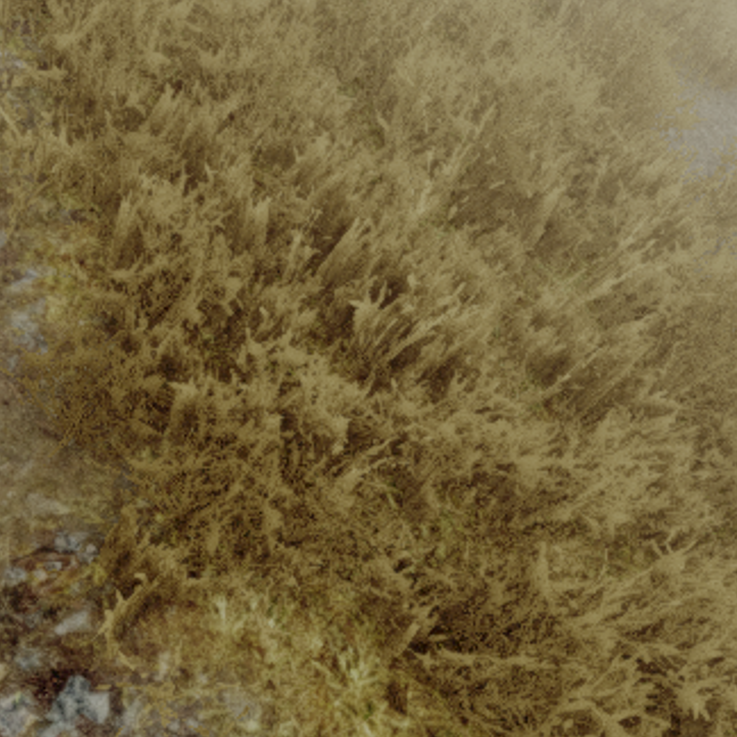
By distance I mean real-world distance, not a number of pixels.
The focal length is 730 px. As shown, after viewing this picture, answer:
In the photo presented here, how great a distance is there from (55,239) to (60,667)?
164 cm

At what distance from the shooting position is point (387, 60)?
4.27 meters

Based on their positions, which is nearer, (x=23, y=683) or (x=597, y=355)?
(x=23, y=683)

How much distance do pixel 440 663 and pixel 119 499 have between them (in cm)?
119

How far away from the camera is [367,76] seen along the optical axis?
4522 mm

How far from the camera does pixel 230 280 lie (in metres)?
2.43

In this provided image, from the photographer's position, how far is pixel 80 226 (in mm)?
2857

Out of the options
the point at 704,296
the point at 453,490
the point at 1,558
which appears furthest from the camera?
the point at 704,296

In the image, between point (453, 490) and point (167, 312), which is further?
point (453, 490)

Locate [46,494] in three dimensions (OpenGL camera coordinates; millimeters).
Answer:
(-1034, -404, -2165)

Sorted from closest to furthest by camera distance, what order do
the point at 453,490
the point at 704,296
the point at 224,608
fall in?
the point at 224,608 < the point at 453,490 < the point at 704,296

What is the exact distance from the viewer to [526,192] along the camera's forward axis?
3803mm

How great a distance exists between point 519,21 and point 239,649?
12.7ft

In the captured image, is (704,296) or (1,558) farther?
(704,296)

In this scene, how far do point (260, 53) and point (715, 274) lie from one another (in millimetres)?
2392

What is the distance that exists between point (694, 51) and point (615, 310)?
3.85m

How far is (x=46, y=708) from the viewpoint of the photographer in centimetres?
181

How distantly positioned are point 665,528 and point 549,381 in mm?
870

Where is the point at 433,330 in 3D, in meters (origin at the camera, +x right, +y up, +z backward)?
(0.23, 0.12, -3.00)

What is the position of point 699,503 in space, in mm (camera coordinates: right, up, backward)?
(1427, -636, -3489)

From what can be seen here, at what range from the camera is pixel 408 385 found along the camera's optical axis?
114 inches

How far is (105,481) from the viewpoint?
7.54ft

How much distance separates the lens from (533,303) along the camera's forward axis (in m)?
4.09
